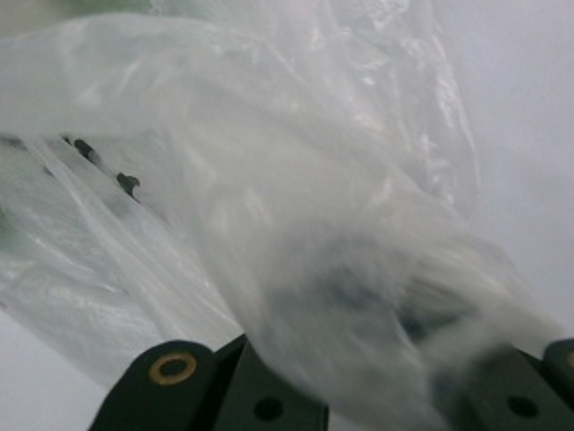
**Question:** What's the camera's distance to point (402, 139)? Report lengths in millimetres.
**Answer:** 95

**Question:** Give me the range from the camera to point (158, 223). Report lengths in millimetres.
**Answer:** 116

**Question:** Is point (461, 390) more than 21 millimetres from where the picture was taken? True or false?
**Answer:** True

**Question:** Find the distance between point (413, 56) and the camera. Report lengths in millimetres.
**Answer:** 100

**Question:** How far would I have to move to get from point (461, 390) to point (402, 139) in a straight line? Report lengths in millimetres.
**Answer:** 64

**Question:** In this image, which is closer: point (564, 115) or point (216, 99)?
**Answer:** point (564, 115)

**Question:** what is distance of point (503, 212) to the camera
Report lengths in millimetres.
**Answer:** 96

